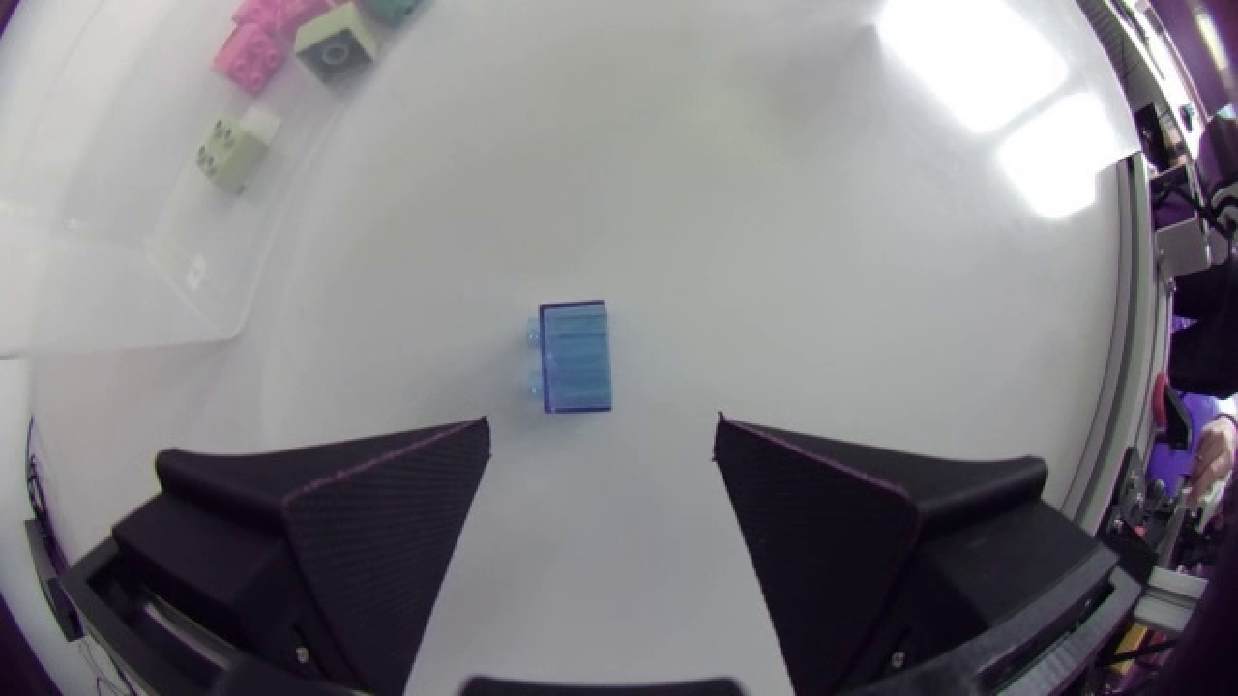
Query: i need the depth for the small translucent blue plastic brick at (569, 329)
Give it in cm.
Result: 12.7 cm from the camera.
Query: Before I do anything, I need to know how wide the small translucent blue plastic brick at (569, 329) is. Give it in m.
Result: Looks like 0.019 m.
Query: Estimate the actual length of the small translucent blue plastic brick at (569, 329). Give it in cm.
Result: That's around 3.2 cm.
